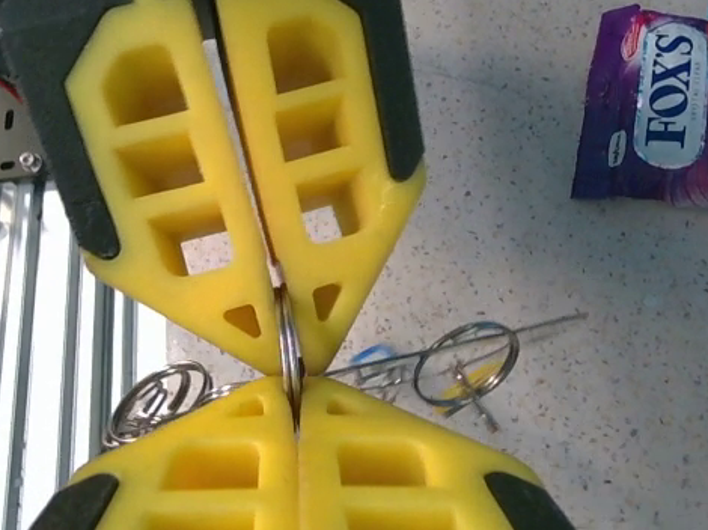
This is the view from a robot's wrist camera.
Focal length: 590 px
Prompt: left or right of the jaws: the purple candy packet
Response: right

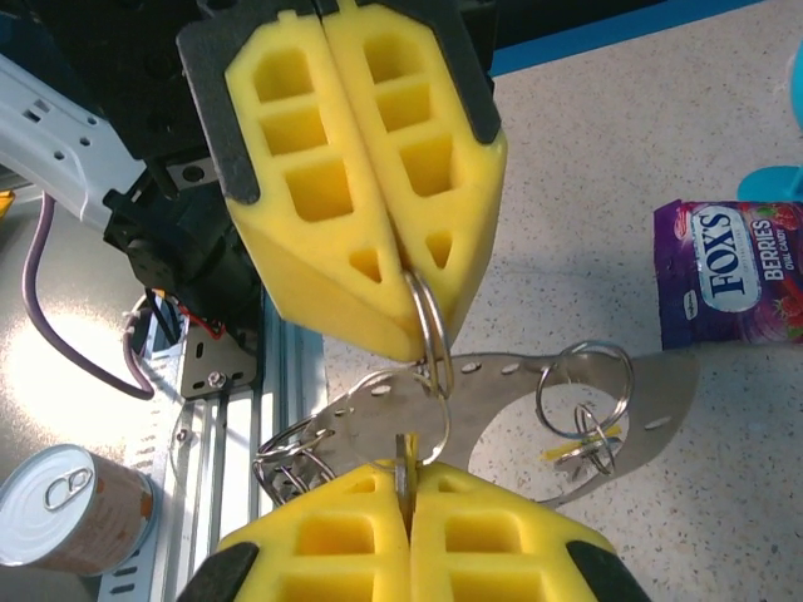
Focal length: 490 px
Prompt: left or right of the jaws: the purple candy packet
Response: right

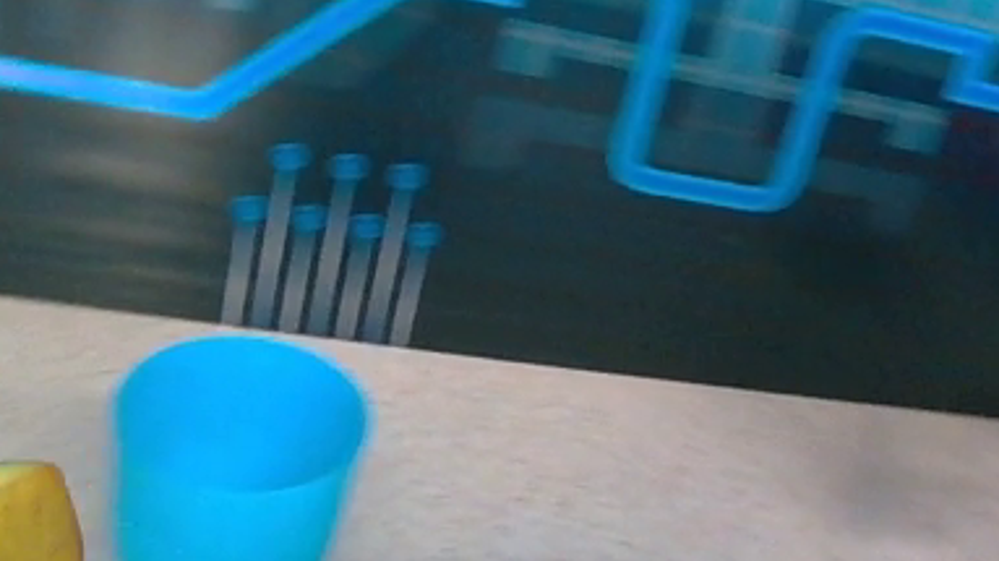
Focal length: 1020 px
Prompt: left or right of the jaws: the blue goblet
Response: left

